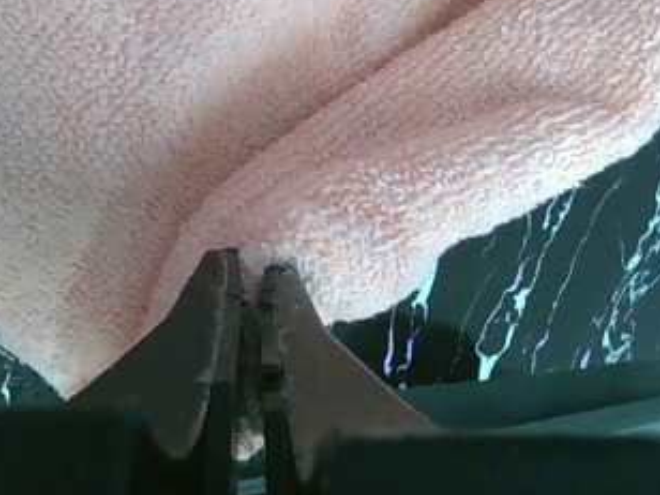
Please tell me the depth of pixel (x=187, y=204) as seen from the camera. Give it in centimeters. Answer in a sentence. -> In this image, the depth of pixel (x=187, y=204) is roughly 16.6 centimeters.
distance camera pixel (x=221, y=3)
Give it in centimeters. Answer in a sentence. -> Seen from the camera, pixel (x=221, y=3) lies at a depth of 15.7 centimeters.
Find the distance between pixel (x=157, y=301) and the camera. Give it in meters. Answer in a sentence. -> In this image, the depth of pixel (x=157, y=301) is roughly 0.159 meters.
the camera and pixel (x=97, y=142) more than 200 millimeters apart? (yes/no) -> no
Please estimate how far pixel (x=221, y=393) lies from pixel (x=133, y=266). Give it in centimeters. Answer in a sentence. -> Between pixel (x=221, y=393) and pixel (x=133, y=266), the distance is 8.1 centimeters.
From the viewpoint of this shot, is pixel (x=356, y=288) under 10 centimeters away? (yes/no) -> no
